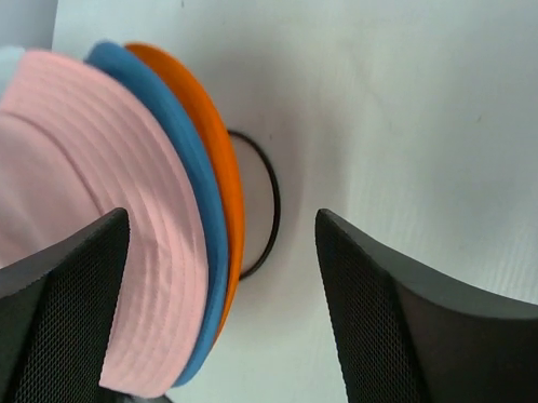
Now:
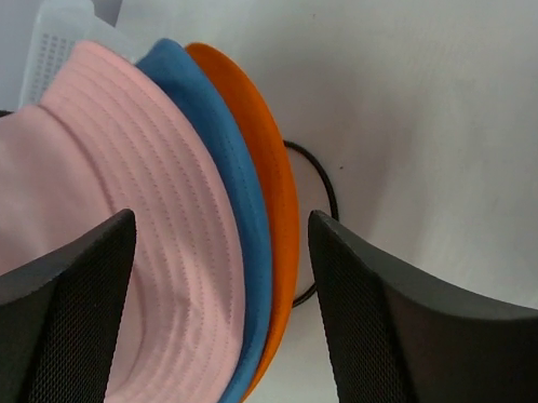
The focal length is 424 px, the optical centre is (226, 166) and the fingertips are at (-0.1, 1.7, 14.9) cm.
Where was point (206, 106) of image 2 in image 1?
[150, 88]
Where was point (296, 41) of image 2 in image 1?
[213, 46]
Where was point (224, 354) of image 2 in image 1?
[195, 285]
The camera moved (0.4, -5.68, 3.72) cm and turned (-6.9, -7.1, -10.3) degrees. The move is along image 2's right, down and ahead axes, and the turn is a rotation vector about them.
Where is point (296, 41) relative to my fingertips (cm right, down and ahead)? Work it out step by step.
Same point in image 1: (213, 46)
Lens distortion: small
Without the rotation = (213, 46) rotated by (6.9, 7.1, 10.3) degrees = (294, -8)
Disparity in y = -8 - 41 = -49 px
Pixels from centre = -8 - 166 = -174 px
Depth = (focal length * move down - pixels from centre * move ahead) / disparity = (424 * (-5.68) - (-174) * 3.72) / (-49) = (-2408.32 - (-647.28)) / (-49) = -1761.04 / (-49) = 35.9 cm
Right of the camera = (x - centre x) * depth / focal length = (296 - 226) * 35.9 / 424 = 5.9 cm
Down from the camera = (y - centre y) * depth / focal length = (41 - 166) * 35.9 / 424 = -10.6 cm
Offset = (right, down, depth) - fingertips = (5.9, -10.6, 35.9) - (-0.1, 1.7, 14.9) = (6.0, -12.3, 21.0) cm
Would the fingertips close on that exact spot? no
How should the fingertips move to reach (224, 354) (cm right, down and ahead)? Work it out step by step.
Same point in image 1: (195, 285)
Lens distortion: small
Without the rotation = (195, 285) rotated by (6.9, 7.1, 10.3) degrees = (232, 229)
Disparity in y = 229 - 354 = -125 px
Pixels from centre = 229 - 166 = 63 px
Depth = (focal length * move down - pixels from centre * move ahead) / disparity = (424 * (-5.68) - 63 * 3.72) / (-125) = (-2408.32 - 234.36) / (-125) = -2642.68 / (-125) = 21.1 cm
Right of the camera = (x - centre x) * depth / focal length = (224 - 226) * 21.1 / 424 = -0.1 cm
Down from the camera = (y - centre y) * depth / focal length = (354 - 166) * 21.1 / 424 = 9.4 cm
Offset = (right, down, depth) - fingertips = (-0.1, 9.4, 21.1) - (-0.1, 1.7, 14.9) = (0.0, 7.7, 6.2) cm
Would the fingertips close on that exact spot? no
